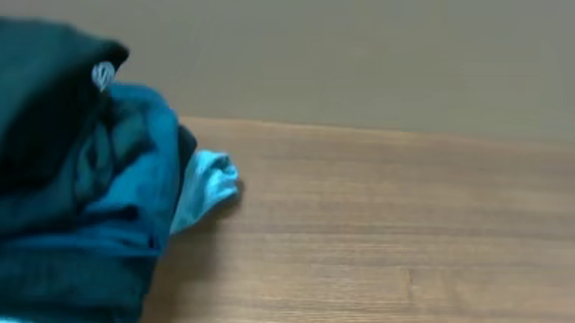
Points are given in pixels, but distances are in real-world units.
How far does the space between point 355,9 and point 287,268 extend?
0.321 meters

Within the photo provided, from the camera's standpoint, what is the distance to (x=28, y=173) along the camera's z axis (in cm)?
28.6

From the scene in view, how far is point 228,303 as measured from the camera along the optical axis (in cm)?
33.7

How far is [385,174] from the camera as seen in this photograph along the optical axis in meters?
0.504

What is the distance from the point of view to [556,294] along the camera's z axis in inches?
13.31

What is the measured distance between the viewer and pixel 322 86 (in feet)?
1.955

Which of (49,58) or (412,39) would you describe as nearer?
(49,58)

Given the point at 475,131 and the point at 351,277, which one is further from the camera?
the point at 475,131

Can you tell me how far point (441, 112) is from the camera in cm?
59.2

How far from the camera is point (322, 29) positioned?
56.0 cm

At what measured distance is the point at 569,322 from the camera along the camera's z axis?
1.025 feet

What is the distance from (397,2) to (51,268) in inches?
17.04

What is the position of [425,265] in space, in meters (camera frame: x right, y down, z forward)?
(0.113, 0.086, 0.371)

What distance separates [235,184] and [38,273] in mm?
225

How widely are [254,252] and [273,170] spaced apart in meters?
0.138

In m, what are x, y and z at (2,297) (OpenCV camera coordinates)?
(-0.155, 0.075, 0.278)

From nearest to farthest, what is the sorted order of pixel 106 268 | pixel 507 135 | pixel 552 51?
pixel 106 268, pixel 552 51, pixel 507 135

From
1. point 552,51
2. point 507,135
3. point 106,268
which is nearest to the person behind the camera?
point 106,268

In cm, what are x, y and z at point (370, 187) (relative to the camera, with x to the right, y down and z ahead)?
(8.6, 2.7, 47.9)

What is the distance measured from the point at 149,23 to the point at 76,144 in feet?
1.008

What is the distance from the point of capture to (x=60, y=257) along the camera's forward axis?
282 millimetres

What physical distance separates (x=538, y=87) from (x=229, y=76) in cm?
38.7

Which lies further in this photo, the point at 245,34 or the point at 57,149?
the point at 245,34
